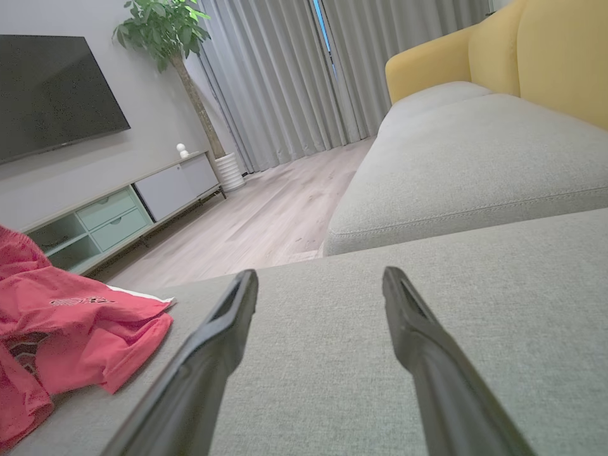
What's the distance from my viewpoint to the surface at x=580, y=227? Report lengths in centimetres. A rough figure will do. approx. 29 cm
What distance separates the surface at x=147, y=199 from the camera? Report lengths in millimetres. approx. 2346 mm
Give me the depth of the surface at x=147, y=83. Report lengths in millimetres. approx. 3015 mm
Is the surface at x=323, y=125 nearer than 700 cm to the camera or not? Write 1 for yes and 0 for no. 1
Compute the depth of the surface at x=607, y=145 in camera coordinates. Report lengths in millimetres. approx. 484 mm
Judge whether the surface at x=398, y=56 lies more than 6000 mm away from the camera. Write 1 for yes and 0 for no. 0
